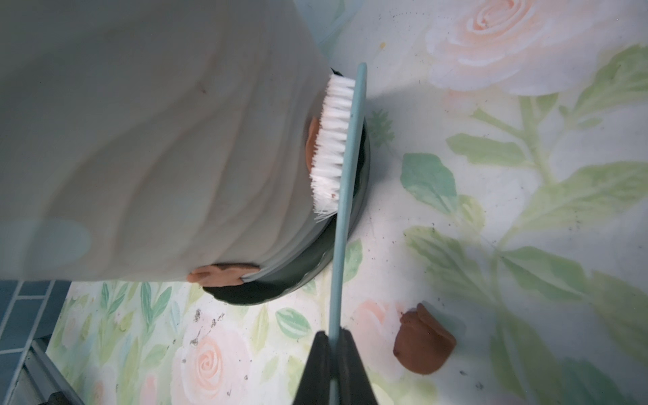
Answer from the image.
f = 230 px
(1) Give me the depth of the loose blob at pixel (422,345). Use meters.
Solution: 0.136 m.
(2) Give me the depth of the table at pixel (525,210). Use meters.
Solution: 0.132 m.
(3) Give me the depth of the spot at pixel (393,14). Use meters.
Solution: 0.221 m.
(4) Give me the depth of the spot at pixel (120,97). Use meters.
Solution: 0.065 m.
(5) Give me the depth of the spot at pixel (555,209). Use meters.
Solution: 0.126 m.
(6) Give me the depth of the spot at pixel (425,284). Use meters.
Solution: 0.147 m.
